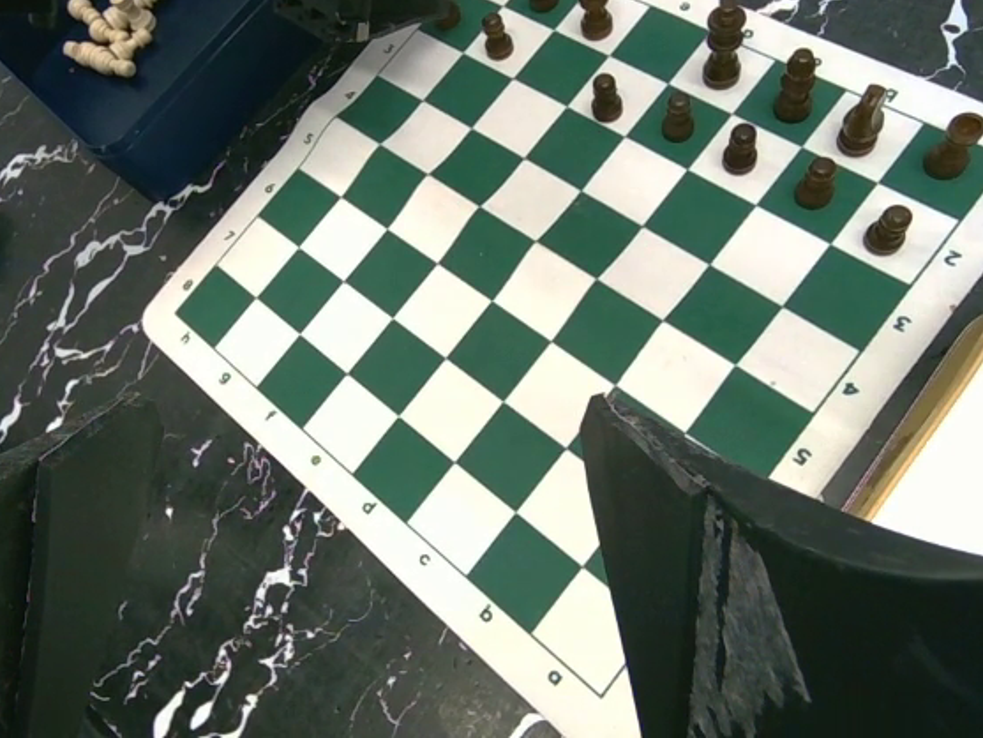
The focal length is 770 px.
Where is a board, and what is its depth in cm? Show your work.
Position in the image: (484, 260)
Edge pixels: (371, 548), (771, 19)
Apparent size = √((771 - 371)² + (548 - 19)²) = 663 px
True size ≈ 33.4 cm
Distance = focal length × true size / apparent size = 770 × 33.4 / 663 = 38.8 cm
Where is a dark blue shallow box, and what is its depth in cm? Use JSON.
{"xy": [157, 120], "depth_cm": 43.3}
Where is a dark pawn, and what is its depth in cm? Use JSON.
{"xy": [946, 159], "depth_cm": 33.1}
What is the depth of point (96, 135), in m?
0.51
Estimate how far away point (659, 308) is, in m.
0.36
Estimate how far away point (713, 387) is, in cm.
33.9
